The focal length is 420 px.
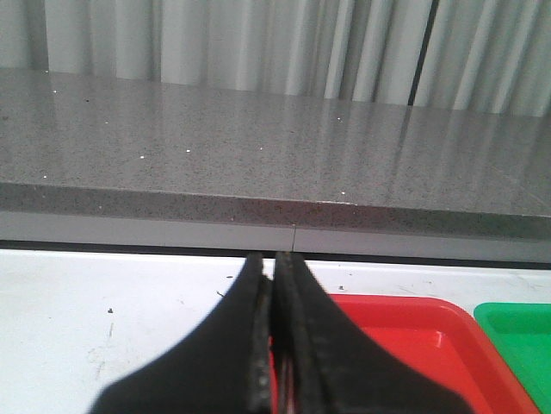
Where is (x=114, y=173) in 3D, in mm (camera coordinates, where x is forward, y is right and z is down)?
(579, -220, -19)

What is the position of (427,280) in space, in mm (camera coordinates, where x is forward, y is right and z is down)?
(595, 212, 130)

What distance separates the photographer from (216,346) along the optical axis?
7.2 cm

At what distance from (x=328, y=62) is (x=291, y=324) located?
104.0 centimetres

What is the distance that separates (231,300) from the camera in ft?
0.30

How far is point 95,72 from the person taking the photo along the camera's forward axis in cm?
109.3

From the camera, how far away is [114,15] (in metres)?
1.01

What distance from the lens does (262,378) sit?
2.66 inches

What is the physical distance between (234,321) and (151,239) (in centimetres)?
52.6

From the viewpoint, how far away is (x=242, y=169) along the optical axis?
639 millimetres

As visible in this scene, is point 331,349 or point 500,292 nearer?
point 331,349

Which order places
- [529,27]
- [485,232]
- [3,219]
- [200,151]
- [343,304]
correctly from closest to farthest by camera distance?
[343,304] < [3,219] < [485,232] < [200,151] < [529,27]

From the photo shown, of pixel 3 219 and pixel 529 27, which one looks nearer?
pixel 3 219

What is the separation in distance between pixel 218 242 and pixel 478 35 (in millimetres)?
865

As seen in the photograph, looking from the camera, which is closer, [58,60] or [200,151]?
[200,151]

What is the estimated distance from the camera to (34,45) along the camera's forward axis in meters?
1.07

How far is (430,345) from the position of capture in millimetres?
476

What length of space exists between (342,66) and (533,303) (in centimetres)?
69.5

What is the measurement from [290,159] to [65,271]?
367 mm

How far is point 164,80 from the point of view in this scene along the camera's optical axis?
1072 millimetres

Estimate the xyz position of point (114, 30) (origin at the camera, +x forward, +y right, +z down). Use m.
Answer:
(1.028, -0.392, -0.379)

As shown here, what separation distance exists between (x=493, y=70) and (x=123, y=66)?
952mm

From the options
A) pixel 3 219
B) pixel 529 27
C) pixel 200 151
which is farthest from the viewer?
pixel 529 27
